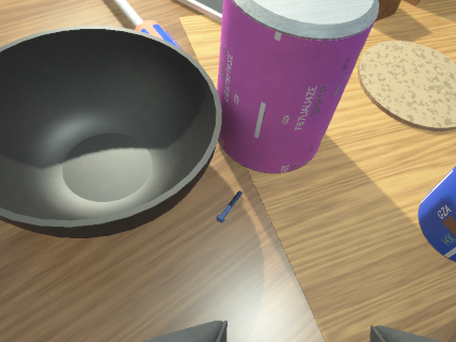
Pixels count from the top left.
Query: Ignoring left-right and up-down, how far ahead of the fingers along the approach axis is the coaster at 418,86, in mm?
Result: 169 mm
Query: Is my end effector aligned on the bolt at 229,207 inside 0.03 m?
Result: no
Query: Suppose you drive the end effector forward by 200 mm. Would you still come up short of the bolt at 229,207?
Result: no
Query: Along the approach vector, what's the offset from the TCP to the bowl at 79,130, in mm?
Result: 88 mm
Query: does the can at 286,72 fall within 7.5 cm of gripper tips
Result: no
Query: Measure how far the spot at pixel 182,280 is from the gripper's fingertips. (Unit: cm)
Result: 8.2 cm
